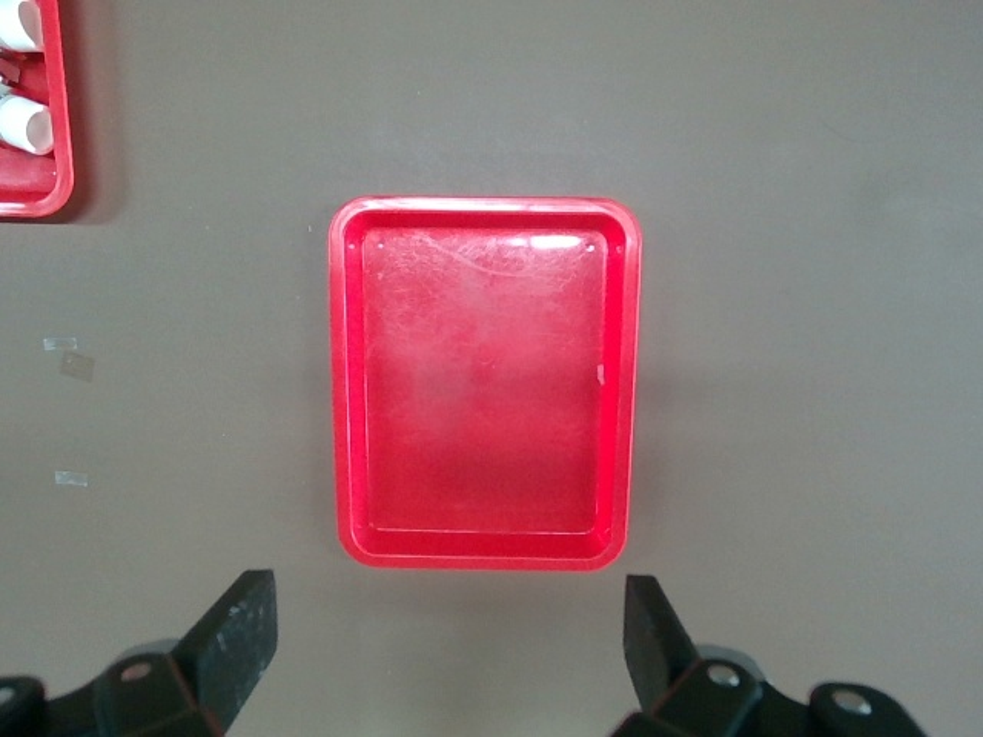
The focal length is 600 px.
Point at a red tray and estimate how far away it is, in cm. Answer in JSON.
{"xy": [486, 313], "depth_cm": 53.8}
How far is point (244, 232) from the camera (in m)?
0.532
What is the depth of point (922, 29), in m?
0.492
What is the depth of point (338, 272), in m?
0.508
